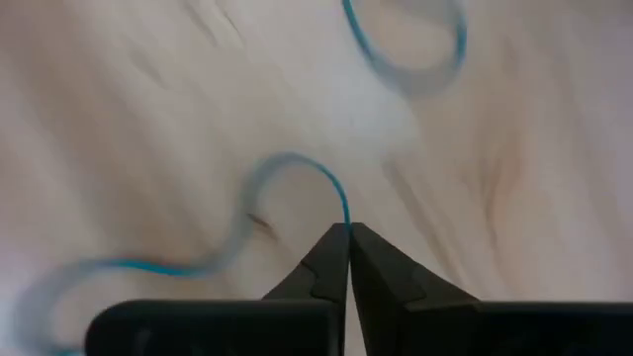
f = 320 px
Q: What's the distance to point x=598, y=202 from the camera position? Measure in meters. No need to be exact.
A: Somewhere near 0.14m.
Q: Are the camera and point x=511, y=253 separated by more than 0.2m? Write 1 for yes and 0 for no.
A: 0
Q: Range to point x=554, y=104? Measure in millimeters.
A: Point x=554, y=104 sits about 137mm away.
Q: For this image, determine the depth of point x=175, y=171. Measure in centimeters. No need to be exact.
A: The depth is 13cm.
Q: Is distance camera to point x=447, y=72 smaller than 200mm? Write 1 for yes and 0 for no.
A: 1
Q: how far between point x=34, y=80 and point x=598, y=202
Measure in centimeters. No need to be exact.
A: That's roughly 24cm.
